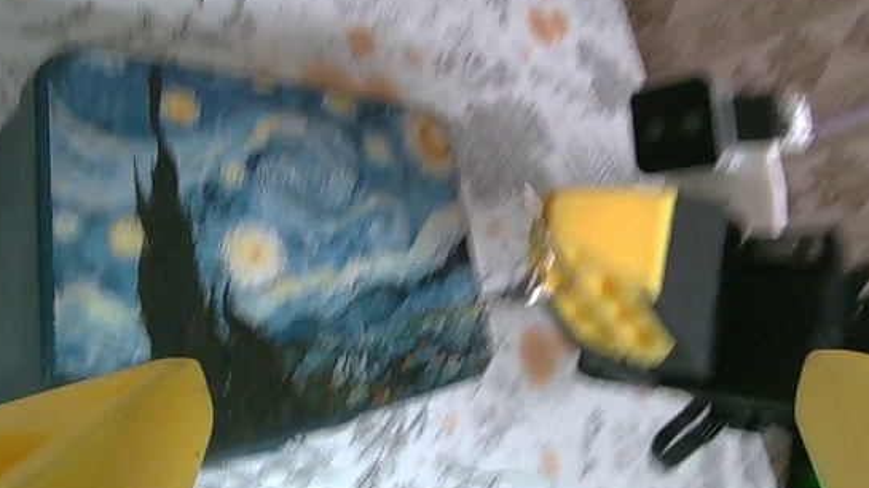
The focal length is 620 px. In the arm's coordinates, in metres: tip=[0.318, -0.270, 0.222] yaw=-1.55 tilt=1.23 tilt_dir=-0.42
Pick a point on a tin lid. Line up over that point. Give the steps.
Tin lid: pixel (249, 235)
Going straight down, the gripper lands at: (35, 477)
Offset right in the picture ≈ 0.016 m
Offset up in the picture ≈ 0.070 m
Picture right, in the arm's axes = (cos(yaw), sin(yaw)) = (cos(-1.55), sin(-1.55)) = (0.021, -1.000)
Picture up, in the arm's axes = (-sin(yaw), cos(yaw)) = (1.000, 0.021)
Move = offset right · picture right + offset up · picture up = 0.016 · (0.021, -1.000) + 0.070 · (1.000, 0.021) = (0.070, -0.015) m
Target = tip + move = (0.318, -0.270) + (0.070, -0.015) = (0.388, -0.285) m
Distance to move = √(0.070² + (-0.015)²) = 0.072 m
Lined up before the move (within 0.02 m)? 0.072 ≥ 0.02, so no
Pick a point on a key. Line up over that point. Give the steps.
Key: pixel (538, 247)
Going straight down, the gripper lands at: (35, 477)
Offset right in the picture ≈ 0.068 m
Offset up in the picture ≈ 0.058 m
Picture right, in the arm's axes = (cos(yaw), sin(yaw)) = (cos(-1.55), sin(-1.55)) = (0.021, -1.000)
Picture up, in the arm's axes = (-sin(yaw), cos(yaw)) = (1.000, 0.021)
Move = offset right · picture right + offset up · picture up = 0.068 · (0.021, -1.000) + 0.058 · (1.000, 0.021) = (0.059, -0.067) m
Target = tip + move = (0.318, -0.270) + (0.059, -0.067) = (0.377, -0.337) m
Distance to move = √(0.059² + (-0.067)²) = 0.089 m
Lined up before the move (within 0.02 m)? 0.089 ≥ 0.02, so no
